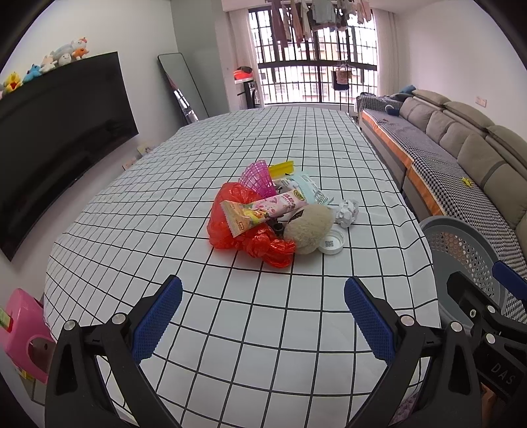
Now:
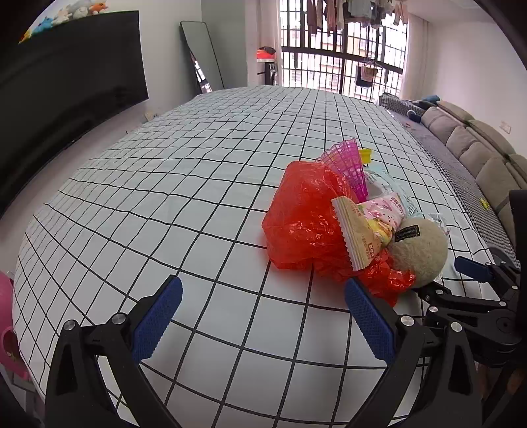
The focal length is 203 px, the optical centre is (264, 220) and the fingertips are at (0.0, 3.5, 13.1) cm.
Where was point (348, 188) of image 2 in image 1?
[248, 194]
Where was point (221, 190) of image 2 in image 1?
[190, 208]
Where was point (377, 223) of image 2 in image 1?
[254, 211]
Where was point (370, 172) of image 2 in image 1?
[287, 178]
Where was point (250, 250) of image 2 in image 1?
[203, 241]
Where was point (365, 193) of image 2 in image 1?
[270, 195]
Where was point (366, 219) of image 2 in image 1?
[243, 210]
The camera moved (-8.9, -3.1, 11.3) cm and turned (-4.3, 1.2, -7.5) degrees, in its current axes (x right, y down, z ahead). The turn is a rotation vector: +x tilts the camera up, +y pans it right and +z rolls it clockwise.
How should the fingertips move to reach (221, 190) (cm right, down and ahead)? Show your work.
Match in image 1: (190, 208)
Lens distortion: too large to triangulate
Depth by eye ≈ 25.7 cm
Right of the camera ≈ -5.6 cm
Down from the camera ≈ -3.9 cm
From the fingertips = (right, down, depth) - fingertips = (-5.6, -3.9, 25.7) - (0.0, 3.5, 13.1) = (-5.6, -7.4, 12.6) cm
If I closed now, would that point be between the fingertips? no
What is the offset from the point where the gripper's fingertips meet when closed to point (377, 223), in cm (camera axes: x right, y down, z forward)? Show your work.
Match in image 1: (254, 211)
Lens distortion: too large to triangulate
Depth by eye ≈ 12.1 cm
Right of the camera ≈ 7.6 cm
Down from the camera ≈ 0.2 cm
From the fingertips = (right, down, depth) - fingertips = (7.6, 0.2, 12.1) - (0.0, 3.5, 13.1) = (7.6, -3.3, -1.0) cm
If I closed now, would that point be between the fingertips? no
